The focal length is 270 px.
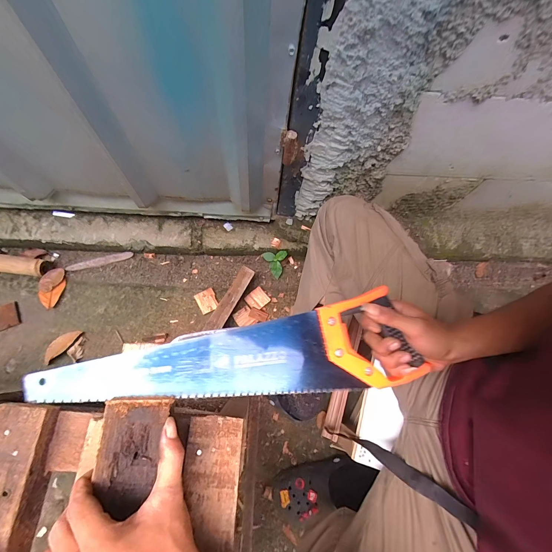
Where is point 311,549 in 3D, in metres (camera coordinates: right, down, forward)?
(0.057, 0.433, 0.434)

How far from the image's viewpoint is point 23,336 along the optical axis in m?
0.723

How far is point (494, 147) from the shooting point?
560 millimetres

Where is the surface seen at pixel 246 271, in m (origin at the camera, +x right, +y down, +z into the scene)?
(-0.081, -0.013, 0.755)

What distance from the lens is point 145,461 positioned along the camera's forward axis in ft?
0.843

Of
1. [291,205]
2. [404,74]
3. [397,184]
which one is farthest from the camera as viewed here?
[291,205]

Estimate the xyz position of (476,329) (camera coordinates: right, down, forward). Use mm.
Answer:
(244, 66, 334)

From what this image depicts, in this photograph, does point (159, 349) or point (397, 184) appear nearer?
point (159, 349)

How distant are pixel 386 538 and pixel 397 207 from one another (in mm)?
685

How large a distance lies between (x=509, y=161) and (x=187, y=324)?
857mm

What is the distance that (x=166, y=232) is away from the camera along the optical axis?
784mm

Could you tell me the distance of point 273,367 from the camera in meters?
0.317

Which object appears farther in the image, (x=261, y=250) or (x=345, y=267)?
(x=261, y=250)

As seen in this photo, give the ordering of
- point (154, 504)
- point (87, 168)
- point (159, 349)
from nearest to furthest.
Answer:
1. point (154, 504)
2. point (159, 349)
3. point (87, 168)

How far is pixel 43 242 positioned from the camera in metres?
0.761

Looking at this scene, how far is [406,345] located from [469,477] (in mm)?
174

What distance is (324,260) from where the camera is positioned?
1.903 ft

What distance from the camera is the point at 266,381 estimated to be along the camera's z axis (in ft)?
1.032

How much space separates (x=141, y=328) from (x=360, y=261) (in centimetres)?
59.5

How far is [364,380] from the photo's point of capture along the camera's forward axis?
332 mm

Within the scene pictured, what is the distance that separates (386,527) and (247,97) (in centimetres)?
63.6

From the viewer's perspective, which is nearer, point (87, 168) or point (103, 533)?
point (103, 533)

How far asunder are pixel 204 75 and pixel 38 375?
0.436 m
